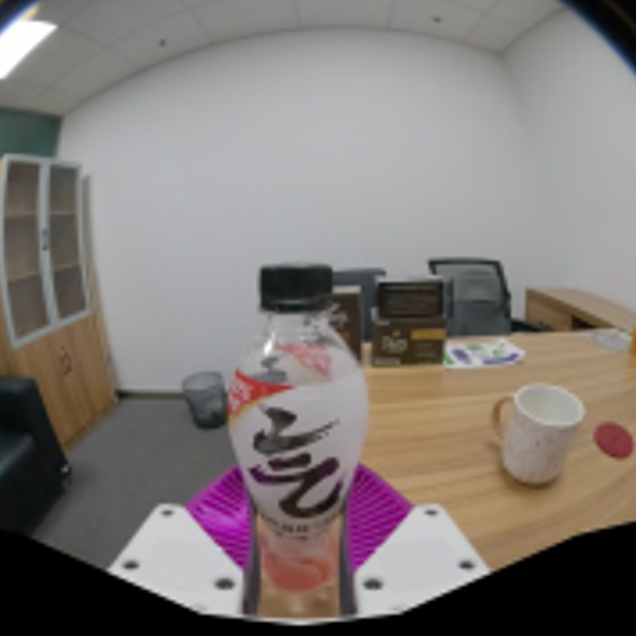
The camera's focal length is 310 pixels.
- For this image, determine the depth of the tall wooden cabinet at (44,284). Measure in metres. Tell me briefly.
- Approximately 1.316 meters.
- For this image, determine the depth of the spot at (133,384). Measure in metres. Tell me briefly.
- Approximately 2.028 meters.
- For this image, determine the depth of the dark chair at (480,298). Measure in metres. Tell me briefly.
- Approximately 1.300 meters.
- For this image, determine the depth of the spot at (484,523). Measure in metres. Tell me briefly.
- Approximately 0.201 meters.
